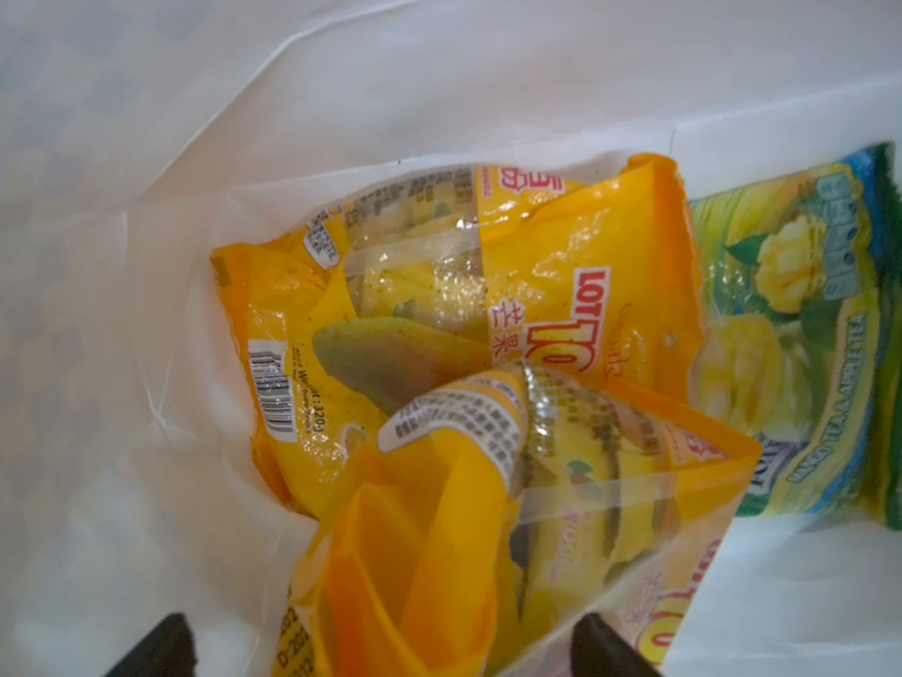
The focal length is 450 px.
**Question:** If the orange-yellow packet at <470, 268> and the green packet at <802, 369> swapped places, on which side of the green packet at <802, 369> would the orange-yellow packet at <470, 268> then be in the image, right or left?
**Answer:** right

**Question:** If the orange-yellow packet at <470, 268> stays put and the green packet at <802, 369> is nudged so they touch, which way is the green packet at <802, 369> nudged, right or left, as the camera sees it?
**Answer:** left

